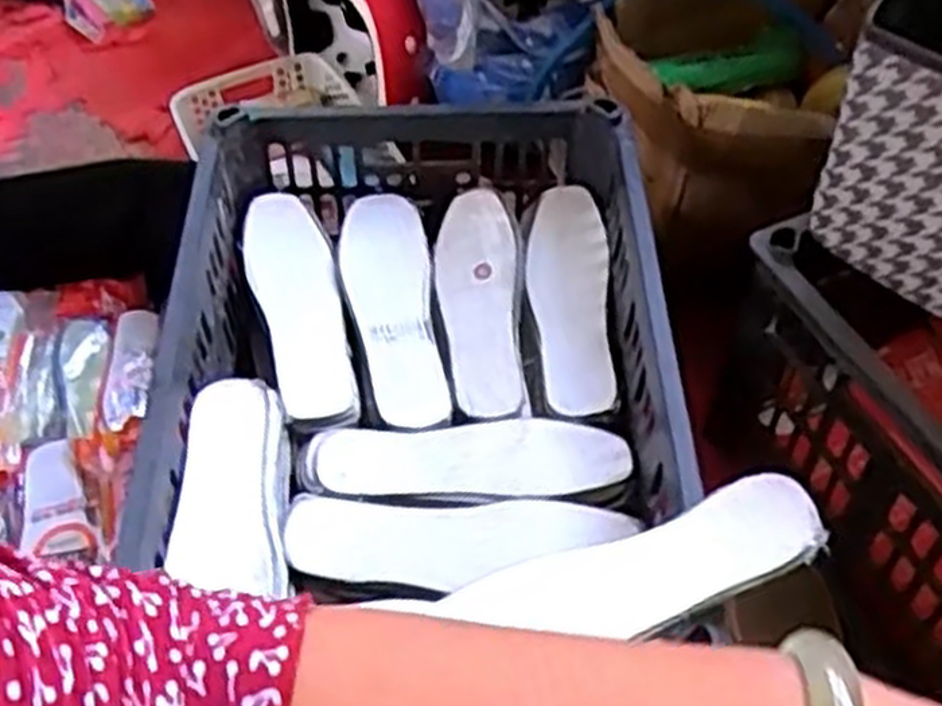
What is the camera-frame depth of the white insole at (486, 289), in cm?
85.0
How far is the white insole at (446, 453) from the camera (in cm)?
76.2
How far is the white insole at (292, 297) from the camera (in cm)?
85.1
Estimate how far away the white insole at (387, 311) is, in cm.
84.5
